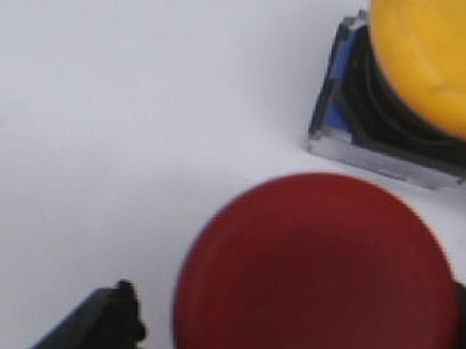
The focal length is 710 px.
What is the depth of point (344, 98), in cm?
14.7
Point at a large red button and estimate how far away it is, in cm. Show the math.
Pixel: (316, 300)
Opposite edges: (174, 316), (457, 316)
Size in pixels = 457 − 174 = 283 px
True size ≈ 3.9 cm
Distance = focal length × true size ÷ size in pixels = 710 × 3.9 ÷ 283 = 9.8 cm
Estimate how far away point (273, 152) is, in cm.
17.5
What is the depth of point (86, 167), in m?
0.171
